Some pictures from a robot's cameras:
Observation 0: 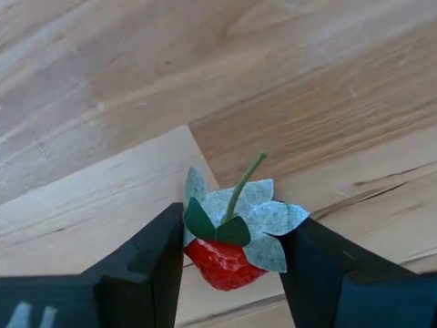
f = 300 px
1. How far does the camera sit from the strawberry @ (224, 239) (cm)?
Roughly 9 centimeters
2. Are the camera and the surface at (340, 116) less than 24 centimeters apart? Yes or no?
Yes
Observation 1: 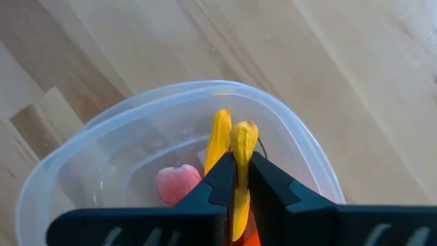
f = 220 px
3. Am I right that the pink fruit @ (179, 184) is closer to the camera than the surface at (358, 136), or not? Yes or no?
Yes
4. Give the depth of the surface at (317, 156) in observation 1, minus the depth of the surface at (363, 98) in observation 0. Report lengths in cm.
7 centimeters
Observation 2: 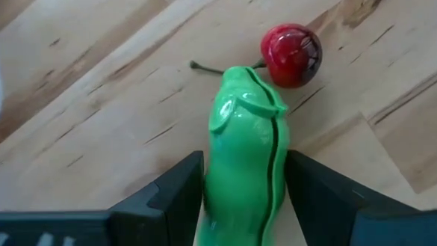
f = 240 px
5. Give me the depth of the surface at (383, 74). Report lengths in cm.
Roughly 10 centimeters
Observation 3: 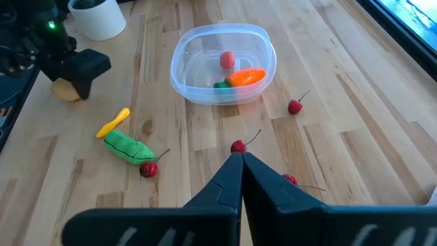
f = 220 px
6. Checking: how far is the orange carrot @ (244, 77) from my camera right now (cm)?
Roughly 36 centimeters
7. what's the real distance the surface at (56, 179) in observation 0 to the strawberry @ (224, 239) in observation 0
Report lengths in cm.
Roughly 7 centimeters
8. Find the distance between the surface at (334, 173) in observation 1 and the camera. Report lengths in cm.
Roughly 16 centimeters
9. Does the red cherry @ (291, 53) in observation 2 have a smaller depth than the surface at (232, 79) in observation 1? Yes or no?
Yes
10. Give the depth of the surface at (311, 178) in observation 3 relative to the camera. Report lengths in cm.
Roughly 29 centimeters
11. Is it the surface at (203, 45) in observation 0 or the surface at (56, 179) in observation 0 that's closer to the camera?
The surface at (203, 45) in observation 0
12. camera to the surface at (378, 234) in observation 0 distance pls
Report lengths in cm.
Roughly 12 centimeters
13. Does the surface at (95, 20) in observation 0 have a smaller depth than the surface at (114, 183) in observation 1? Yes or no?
Yes
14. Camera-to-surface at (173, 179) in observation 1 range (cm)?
Roughly 14 centimeters
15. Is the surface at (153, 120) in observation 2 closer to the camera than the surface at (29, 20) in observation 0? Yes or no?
No
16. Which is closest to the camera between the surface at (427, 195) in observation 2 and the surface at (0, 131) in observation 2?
The surface at (427, 195) in observation 2
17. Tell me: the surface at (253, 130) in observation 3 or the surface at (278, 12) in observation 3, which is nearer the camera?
The surface at (253, 130) in observation 3
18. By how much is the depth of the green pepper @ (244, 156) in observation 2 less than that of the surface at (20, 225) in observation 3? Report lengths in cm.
22 centimeters
